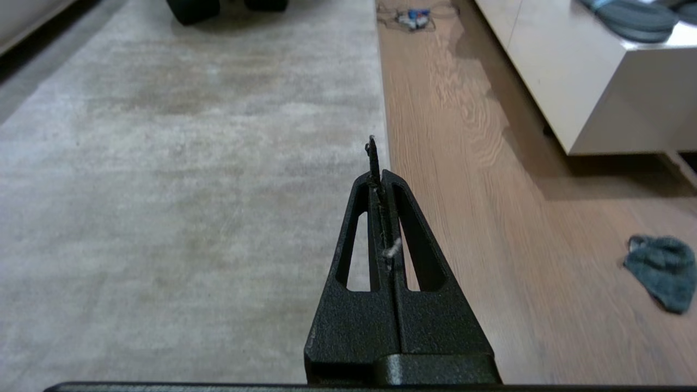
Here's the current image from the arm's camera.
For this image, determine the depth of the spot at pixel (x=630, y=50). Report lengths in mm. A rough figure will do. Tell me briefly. 715 mm from the camera.
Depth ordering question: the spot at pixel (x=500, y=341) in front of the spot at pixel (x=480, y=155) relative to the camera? yes
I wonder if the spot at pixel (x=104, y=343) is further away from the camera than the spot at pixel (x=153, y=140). no
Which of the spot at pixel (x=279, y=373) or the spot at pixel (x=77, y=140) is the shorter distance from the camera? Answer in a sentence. The spot at pixel (x=279, y=373) is closer to the camera.
